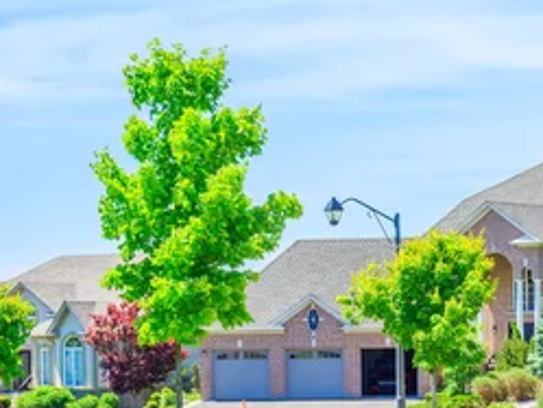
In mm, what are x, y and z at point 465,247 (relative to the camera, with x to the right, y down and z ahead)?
(5823, 1308, 43334)

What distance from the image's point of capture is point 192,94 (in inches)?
1152

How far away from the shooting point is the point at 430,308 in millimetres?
42960

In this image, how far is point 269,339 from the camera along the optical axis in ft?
213

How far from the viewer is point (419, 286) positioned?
43023 millimetres

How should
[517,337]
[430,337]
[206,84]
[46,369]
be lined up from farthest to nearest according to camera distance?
[46,369] > [517,337] > [430,337] > [206,84]

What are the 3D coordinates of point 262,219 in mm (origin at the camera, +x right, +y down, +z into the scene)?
(-174, 311, 29580)

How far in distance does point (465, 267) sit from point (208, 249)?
15.7 m

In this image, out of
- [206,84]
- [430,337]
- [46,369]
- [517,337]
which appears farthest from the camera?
[46,369]

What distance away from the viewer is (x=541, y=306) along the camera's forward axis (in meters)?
57.7

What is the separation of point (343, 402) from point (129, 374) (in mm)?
9732

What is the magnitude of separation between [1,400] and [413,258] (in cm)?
2619

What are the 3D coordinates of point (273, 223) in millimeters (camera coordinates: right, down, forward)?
(48, 402, 29753)

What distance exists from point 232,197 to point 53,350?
49.3m

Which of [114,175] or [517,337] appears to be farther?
[517,337]

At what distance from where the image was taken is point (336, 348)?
6458 centimetres

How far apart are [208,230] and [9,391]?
52.0 metres

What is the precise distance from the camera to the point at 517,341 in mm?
56828

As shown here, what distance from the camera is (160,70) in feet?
95.6

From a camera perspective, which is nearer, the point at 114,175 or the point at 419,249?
the point at 114,175

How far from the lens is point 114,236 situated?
1179 inches

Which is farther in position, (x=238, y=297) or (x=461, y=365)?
(x=461, y=365)

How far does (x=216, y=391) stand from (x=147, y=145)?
36839 mm
